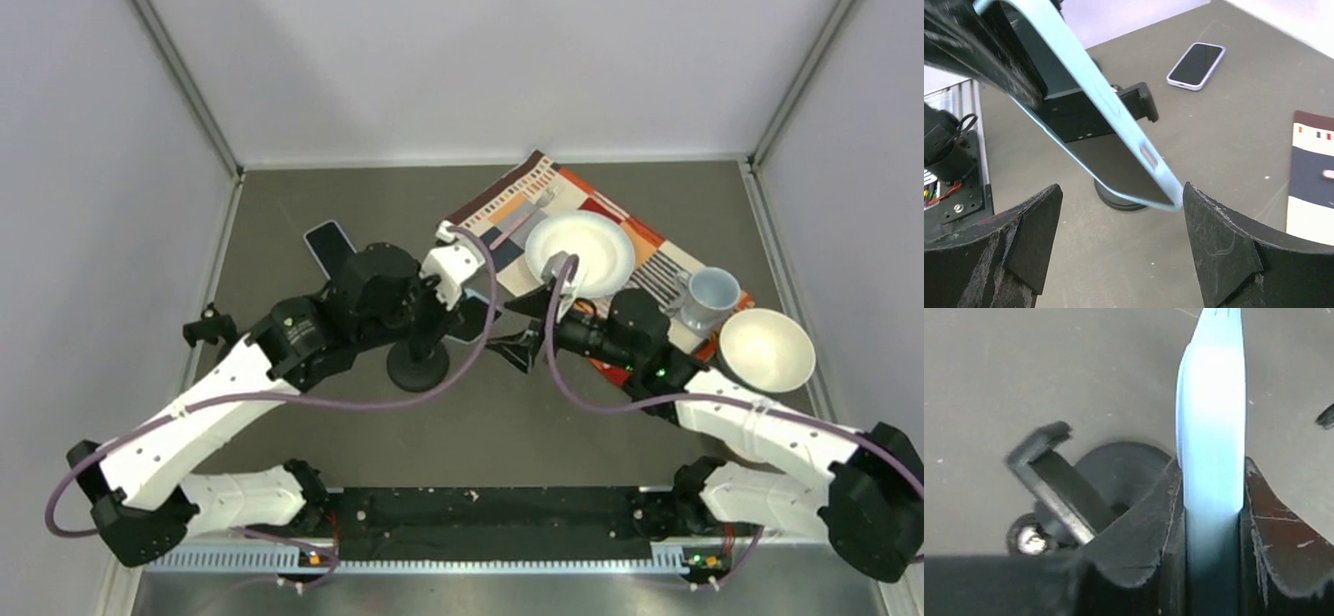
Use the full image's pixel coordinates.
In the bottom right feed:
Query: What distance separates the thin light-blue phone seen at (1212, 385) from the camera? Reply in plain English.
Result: Around 97 mm.
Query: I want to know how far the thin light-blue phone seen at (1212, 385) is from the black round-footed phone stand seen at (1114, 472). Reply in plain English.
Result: It's about 320 mm.
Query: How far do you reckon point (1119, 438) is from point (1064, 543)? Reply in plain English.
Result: Roughly 188 mm.
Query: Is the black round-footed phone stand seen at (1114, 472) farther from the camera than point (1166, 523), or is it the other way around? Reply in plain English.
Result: I think the black round-footed phone stand seen at (1114, 472).
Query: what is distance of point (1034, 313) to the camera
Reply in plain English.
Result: Roughly 445 mm from the viewpoint.
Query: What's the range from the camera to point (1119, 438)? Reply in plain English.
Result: 427 mm, roughly.
